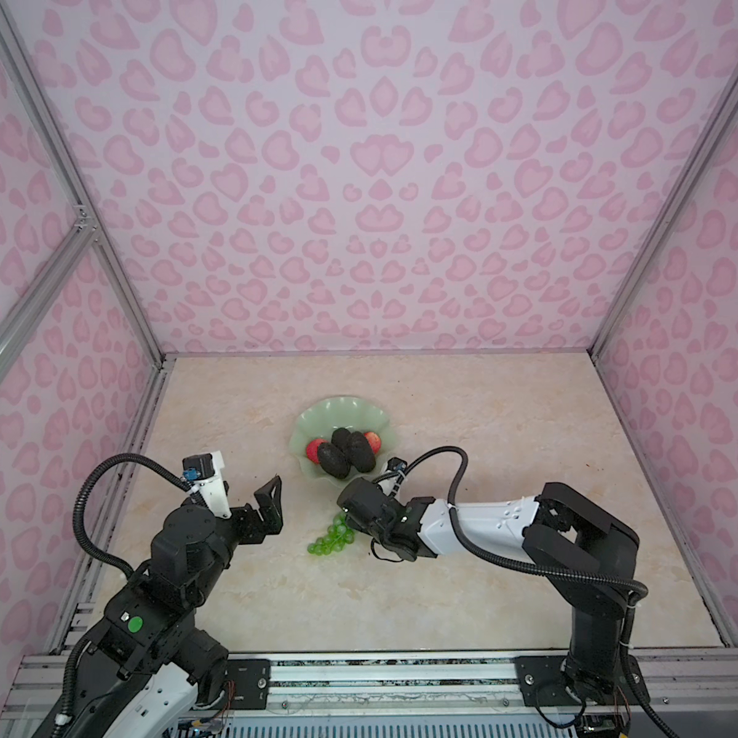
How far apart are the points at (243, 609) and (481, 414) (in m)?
0.669
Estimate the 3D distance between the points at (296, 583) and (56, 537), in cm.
46.7
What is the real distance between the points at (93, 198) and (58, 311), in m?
0.244
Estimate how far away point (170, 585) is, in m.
0.515
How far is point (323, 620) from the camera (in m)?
0.816
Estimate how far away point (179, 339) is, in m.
1.236
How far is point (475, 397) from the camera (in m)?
1.144
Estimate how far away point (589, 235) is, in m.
1.015
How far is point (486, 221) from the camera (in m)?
0.989
